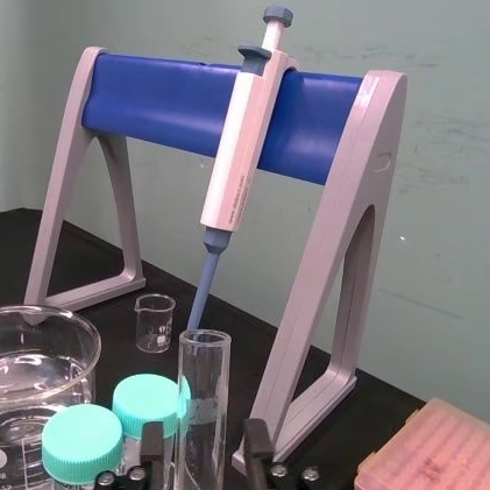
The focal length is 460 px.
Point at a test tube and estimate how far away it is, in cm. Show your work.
Pixel: (203, 484)
Endpoints: (178, 430), (225, 432)
Size in pixels = sqrt((225 - 178)^2 + (432 - 430)^2) = 47 px
Real size ≈ 1.6 cm
Depth = focal length * real size / size in pixels = 460 * 1.6 / 47 = 15.7 cm
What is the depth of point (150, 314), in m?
0.446
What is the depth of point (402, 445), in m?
0.299
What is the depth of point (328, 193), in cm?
28.3
